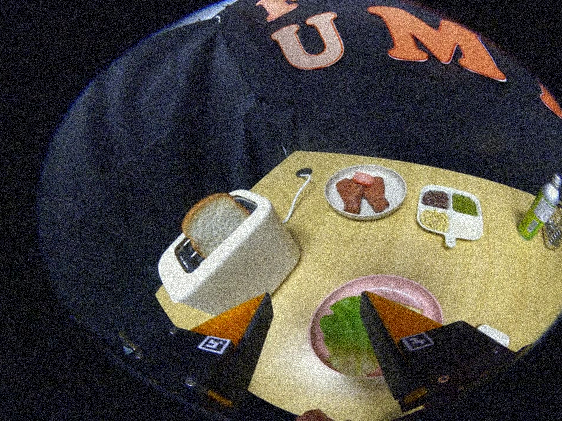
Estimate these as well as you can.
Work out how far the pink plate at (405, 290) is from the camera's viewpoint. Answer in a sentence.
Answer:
Seen from the camera, the pink plate at (405, 290) lies at a depth of 9.0 in.
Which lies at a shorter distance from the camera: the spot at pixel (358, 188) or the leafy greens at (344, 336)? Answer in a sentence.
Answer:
Of the spot at pixel (358, 188) and the leafy greens at (344, 336), nearest the camera position is the leafy greens at (344, 336).
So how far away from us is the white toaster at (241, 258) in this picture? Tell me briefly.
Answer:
The depth of the white toaster at (241, 258) is 9.5 in.
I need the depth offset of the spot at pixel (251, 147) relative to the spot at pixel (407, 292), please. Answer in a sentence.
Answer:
Measured from the camera, the spot at pixel (251, 147) sits behind the spot at pixel (407, 292) by 29.1 in.
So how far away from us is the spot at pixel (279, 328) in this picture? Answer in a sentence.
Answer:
Measured from the camera, the spot at pixel (279, 328) is 10.7 in away.
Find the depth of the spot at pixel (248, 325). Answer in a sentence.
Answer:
From the viewpoint of this photo, the spot at pixel (248, 325) is 3.6 in away.
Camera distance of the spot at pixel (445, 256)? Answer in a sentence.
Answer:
Judging by eye, the spot at pixel (445, 256) is 9.6 in from the camera.
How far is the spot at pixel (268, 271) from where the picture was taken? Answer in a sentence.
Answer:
The range from the camera to the spot at pixel (268, 271) is 11.5 in.
